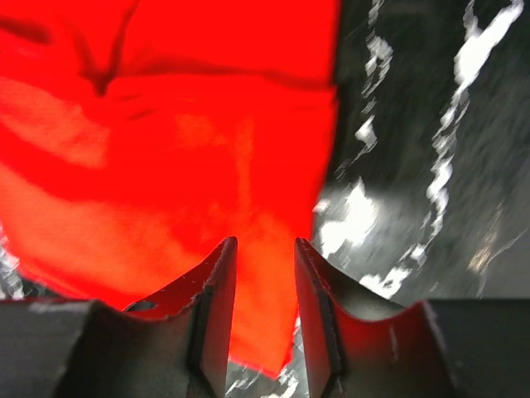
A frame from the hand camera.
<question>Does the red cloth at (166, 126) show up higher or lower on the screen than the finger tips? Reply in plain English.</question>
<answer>The red cloth at (166, 126) is higher in the frame.</answer>
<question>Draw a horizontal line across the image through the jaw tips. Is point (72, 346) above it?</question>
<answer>No.</answer>
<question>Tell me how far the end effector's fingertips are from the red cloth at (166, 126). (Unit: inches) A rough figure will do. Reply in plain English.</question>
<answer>Around 3 inches, I'd say.</answer>
